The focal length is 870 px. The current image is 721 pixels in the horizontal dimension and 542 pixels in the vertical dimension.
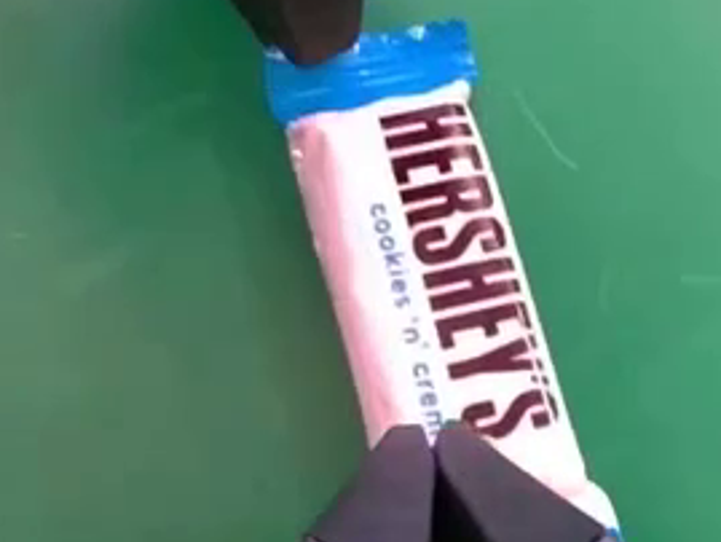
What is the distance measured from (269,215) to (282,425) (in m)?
0.034

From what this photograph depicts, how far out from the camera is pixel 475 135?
0.136 metres

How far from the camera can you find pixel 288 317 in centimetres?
13.7

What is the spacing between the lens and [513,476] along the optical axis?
8.6cm

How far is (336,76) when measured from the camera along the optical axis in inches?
5.43

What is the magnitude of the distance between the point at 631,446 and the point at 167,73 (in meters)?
0.097

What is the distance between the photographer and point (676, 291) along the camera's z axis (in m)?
0.136

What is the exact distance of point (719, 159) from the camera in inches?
5.56

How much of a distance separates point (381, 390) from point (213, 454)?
2.9cm

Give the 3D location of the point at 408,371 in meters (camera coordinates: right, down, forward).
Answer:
(0.007, 0.015, 0.125)

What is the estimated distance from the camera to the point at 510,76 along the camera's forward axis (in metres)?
0.147

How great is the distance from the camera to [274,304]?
0.452 ft

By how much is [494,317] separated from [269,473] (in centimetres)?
4.1

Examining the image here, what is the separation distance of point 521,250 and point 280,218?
0.128 feet

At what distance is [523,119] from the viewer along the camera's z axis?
145mm

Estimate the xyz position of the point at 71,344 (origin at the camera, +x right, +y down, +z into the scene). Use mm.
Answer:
(-46, 12, 138)

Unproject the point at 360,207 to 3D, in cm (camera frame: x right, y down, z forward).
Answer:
(0.0, -0.9, 13.2)

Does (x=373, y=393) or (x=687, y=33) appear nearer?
(x=373, y=393)

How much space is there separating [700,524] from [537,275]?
0.145 ft
